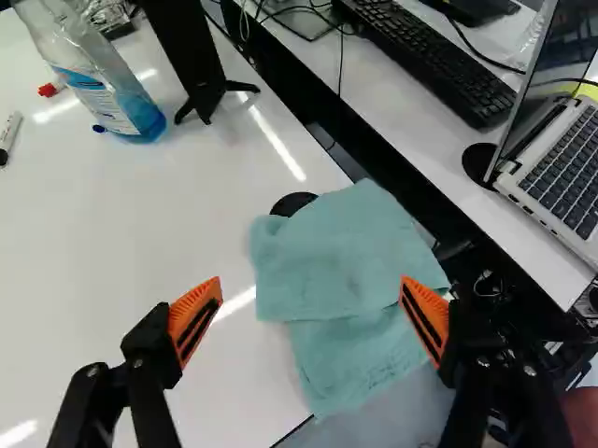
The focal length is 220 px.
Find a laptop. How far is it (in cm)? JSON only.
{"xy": [543, 167], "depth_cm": 30.5}
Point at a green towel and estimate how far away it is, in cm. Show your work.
Position in the image: (331, 263)
Edge pixels: (301, 209), (398, 377)
Size in pixels = √((398 − 301)² + (377 − 209)²) = 194 px
True size ≈ 20.1 cm
Distance = focal length × true size ÷ size in pixels = 220 × 20.1 ÷ 194 = 22.8 cm
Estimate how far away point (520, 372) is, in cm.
9.7
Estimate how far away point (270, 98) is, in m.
0.392
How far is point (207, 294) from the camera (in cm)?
15.9
